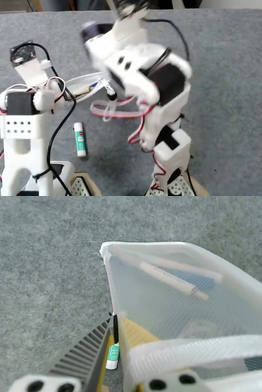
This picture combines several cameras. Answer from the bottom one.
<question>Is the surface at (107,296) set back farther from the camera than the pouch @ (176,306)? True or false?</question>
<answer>true</answer>
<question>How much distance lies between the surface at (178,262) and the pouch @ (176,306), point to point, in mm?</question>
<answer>47mm</answer>
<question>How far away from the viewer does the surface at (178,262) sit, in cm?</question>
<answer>19.4cm</answer>
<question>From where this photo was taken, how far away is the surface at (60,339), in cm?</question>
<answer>25.2cm</answer>
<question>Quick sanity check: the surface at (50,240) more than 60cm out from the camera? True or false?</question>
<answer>false</answer>
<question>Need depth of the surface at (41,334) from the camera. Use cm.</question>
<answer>24.8cm</answer>
